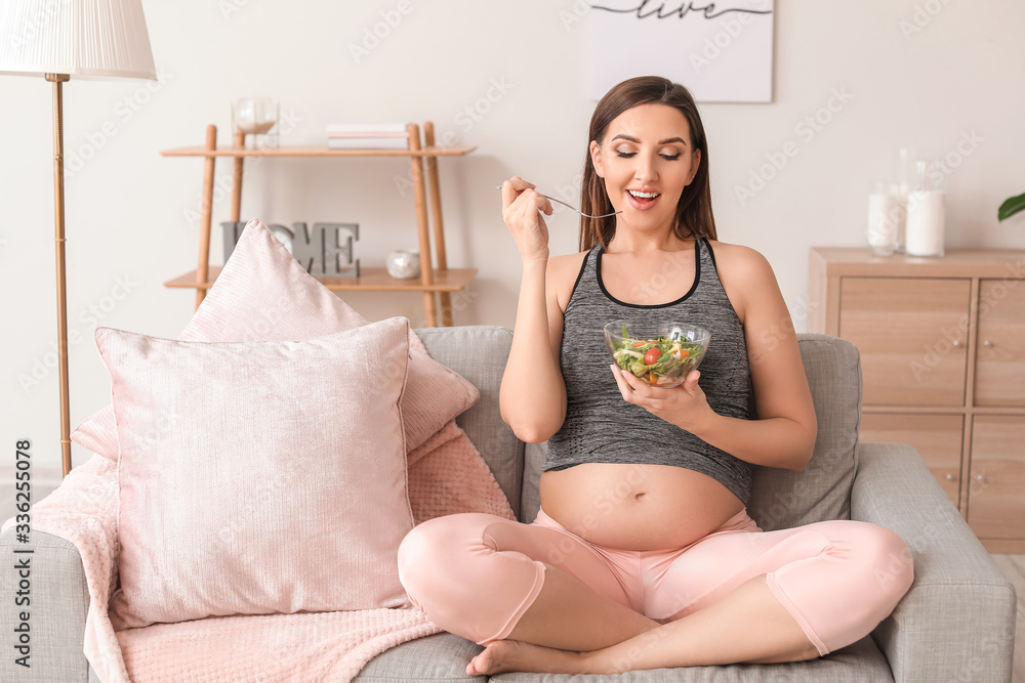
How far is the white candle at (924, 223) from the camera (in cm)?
265.8
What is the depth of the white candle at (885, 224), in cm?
272.7
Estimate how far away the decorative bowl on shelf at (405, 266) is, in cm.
281.8
